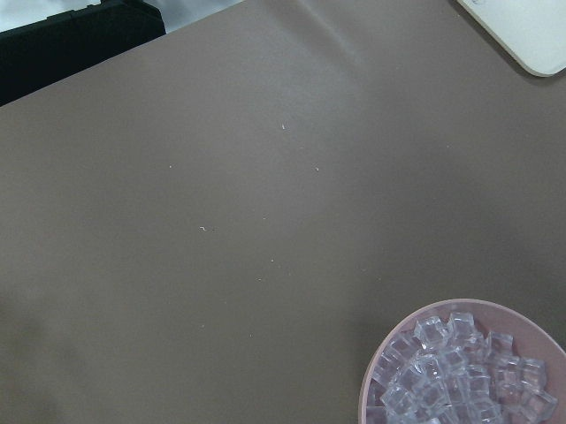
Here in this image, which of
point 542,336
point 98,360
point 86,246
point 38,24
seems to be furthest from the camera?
point 38,24

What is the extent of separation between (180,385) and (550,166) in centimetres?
52.2

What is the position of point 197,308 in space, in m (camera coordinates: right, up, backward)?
(-0.088, -0.097, -0.423)

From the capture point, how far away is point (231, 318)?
424 mm

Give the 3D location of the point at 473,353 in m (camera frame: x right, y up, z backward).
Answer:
(0.176, -0.129, -0.380)

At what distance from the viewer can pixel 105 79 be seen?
0.513 m

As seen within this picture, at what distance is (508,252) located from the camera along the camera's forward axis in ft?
1.588

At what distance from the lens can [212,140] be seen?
49.8 cm

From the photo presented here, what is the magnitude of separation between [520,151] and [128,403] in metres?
0.548

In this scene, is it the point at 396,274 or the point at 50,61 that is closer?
the point at 396,274

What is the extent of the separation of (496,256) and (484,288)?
0.145ft

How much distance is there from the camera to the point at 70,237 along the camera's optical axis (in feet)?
1.433

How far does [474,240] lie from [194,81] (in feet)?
1.301

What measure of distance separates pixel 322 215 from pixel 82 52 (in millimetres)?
372

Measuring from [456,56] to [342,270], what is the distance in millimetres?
369

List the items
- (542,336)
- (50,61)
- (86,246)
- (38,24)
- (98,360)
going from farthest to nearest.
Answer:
(50,61), (38,24), (86,246), (98,360), (542,336)

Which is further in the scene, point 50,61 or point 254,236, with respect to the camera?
point 50,61

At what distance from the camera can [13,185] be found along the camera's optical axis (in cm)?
45.1

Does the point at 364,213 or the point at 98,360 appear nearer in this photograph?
the point at 98,360

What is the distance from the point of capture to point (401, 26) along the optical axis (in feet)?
1.973

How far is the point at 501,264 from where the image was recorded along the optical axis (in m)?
0.478

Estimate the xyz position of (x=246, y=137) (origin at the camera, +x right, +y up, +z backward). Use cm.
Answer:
(-4.6, 9.5, -50.5)

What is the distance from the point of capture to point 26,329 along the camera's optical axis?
1.310 feet
